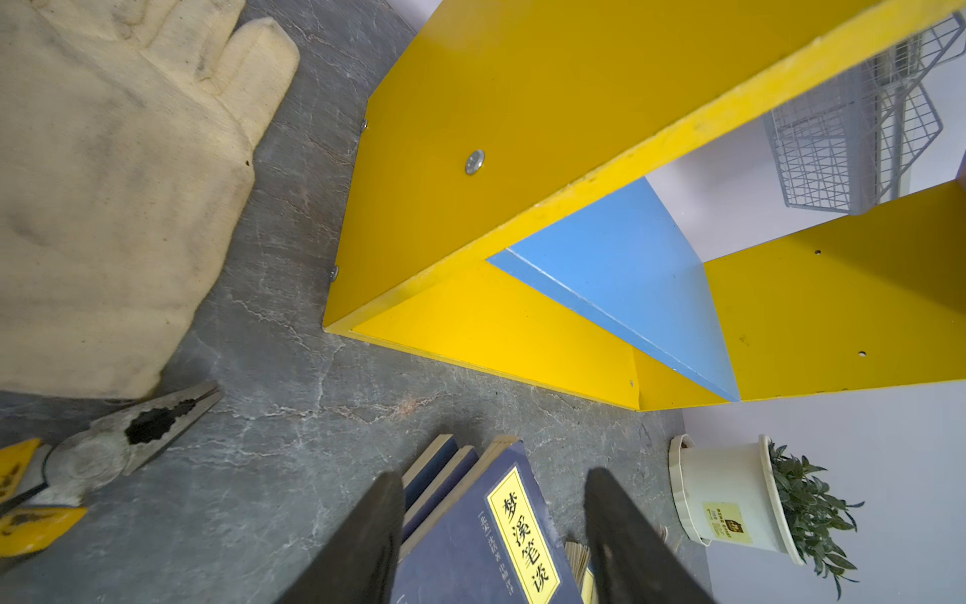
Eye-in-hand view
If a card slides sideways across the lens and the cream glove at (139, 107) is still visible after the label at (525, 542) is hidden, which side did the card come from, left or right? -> right
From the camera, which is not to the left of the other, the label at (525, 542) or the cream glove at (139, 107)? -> the label
